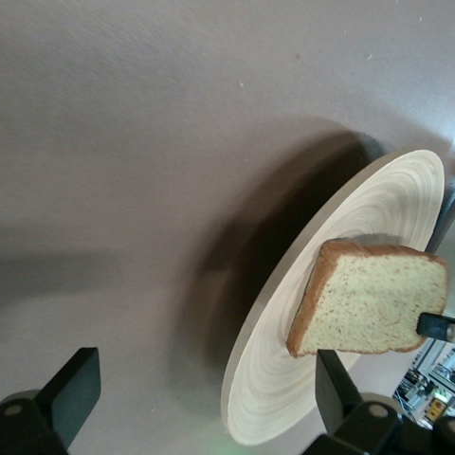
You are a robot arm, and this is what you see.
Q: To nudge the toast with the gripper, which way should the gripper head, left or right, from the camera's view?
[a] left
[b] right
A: b
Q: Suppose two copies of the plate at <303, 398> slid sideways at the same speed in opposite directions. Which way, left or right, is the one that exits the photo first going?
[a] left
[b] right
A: b
